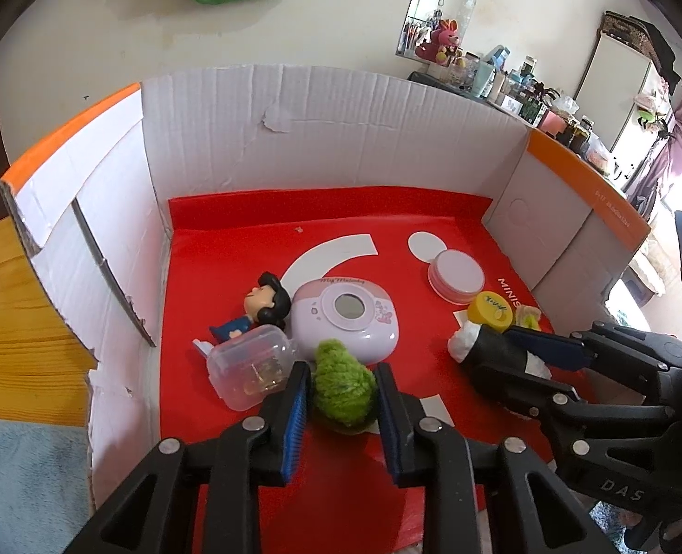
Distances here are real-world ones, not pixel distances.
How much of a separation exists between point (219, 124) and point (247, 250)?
0.080 metres

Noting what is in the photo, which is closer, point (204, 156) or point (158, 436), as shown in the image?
point (158, 436)

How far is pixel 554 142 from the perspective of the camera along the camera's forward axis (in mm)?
155

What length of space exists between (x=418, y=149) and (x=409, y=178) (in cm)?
2.4

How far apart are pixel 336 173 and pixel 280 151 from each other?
0.041m

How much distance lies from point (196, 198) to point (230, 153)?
0.118ft

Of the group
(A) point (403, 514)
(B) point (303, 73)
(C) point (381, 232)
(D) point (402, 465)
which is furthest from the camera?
(C) point (381, 232)

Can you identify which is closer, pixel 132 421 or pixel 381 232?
pixel 132 421

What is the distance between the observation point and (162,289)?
14.1 cm

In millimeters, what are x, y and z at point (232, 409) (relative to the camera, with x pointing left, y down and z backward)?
(48, 57, -108)

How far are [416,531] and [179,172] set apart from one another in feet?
0.723

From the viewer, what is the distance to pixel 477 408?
12.5 cm

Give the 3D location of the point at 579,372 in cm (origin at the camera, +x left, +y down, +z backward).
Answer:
(-16.8, 6.3, -13.9)

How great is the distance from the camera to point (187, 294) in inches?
5.64

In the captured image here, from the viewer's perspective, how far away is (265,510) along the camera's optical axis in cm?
8.1

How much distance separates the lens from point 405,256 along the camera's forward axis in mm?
194

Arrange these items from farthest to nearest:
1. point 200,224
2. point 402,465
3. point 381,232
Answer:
point 381,232 > point 200,224 > point 402,465

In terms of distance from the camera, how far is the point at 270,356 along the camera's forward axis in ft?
0.354

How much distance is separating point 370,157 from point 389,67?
111.5 cm

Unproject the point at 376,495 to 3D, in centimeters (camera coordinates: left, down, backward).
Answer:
(-1.5, 8.9, -9.1)

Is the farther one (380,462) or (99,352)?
(380,462)

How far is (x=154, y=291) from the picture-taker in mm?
129

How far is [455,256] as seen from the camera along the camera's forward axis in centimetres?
18.7
